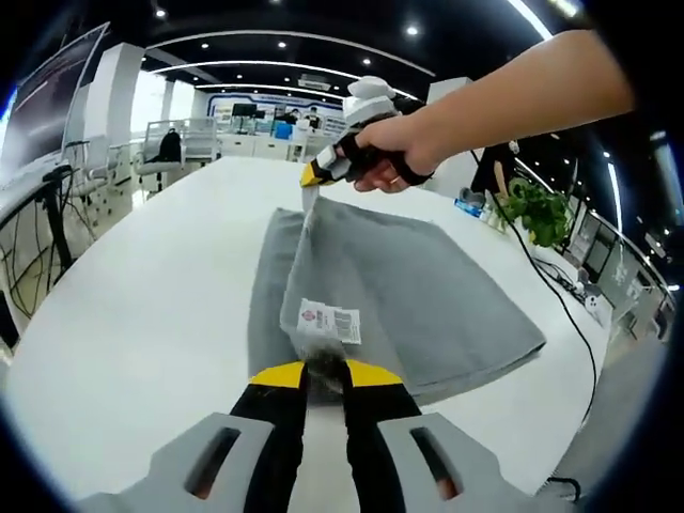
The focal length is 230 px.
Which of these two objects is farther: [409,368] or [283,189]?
[283,189]

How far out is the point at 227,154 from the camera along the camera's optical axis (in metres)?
2.263

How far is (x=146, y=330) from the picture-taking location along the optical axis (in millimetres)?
133

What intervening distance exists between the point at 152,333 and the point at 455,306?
0.334m

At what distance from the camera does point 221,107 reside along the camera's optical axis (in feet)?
16.190

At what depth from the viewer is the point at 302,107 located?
17.623 feet

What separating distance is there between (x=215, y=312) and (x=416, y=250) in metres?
0.332

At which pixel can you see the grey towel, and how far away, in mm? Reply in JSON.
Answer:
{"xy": [428, 289], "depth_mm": 285}

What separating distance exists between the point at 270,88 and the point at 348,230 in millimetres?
6927

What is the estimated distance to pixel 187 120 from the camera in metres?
1.839

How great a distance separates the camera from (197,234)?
27.4 cm

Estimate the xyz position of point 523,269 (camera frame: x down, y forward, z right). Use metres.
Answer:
(0.025, 0.476, 0.533)

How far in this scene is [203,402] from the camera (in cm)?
10.7

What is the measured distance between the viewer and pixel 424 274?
31.7 centimetres

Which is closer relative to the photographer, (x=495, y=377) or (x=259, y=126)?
(x=495, y=377)

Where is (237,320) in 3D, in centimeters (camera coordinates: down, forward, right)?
(5.0, 17.6, -8.3)

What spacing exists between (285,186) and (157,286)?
45.3cm

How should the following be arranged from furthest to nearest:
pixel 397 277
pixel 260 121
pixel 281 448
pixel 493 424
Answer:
1. pixel 260 121
2. pixel 397 277
3. pixel 493 424
4. pixel 281 448
